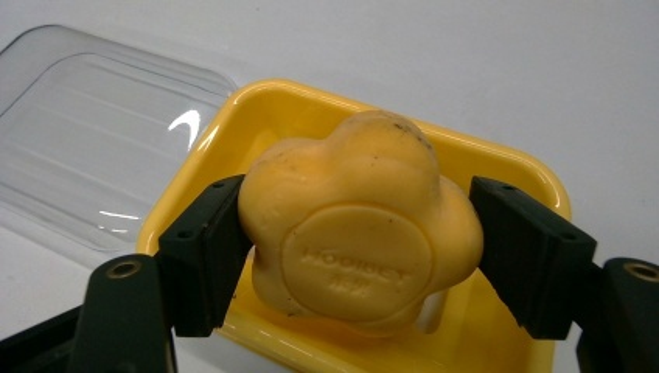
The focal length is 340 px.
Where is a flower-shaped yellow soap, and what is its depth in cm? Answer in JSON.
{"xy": [362, 226], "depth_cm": 7.0}
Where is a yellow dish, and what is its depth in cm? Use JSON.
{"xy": [277, 109], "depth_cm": 14.1}
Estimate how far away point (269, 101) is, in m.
0.138
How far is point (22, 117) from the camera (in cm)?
17.9
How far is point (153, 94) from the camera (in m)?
0.183
